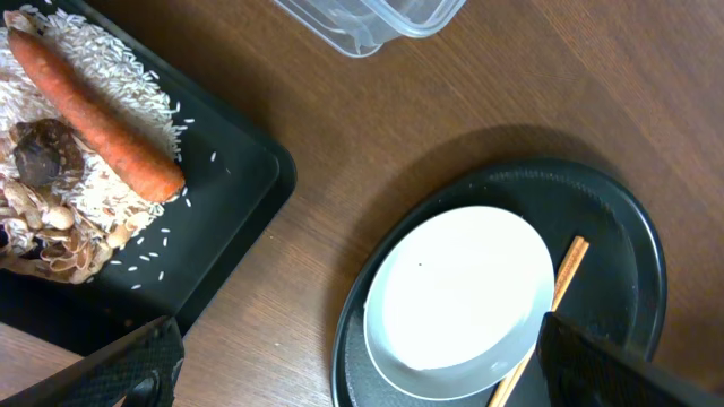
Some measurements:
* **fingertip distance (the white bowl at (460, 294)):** 269 mm
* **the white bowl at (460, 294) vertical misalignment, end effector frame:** 154 mm down
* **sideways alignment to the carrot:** 133 mm left
